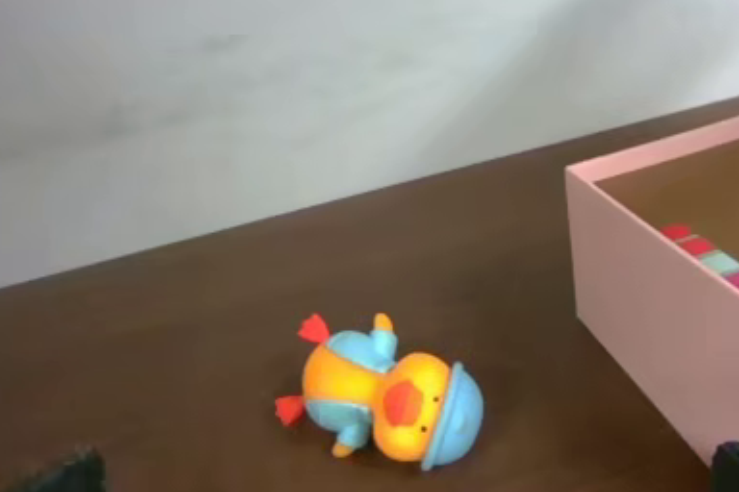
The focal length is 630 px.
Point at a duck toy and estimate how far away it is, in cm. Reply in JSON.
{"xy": [403, 402], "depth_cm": 29.1}
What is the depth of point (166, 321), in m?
0.484
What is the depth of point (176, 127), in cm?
56.4
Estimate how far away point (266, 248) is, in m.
0.560
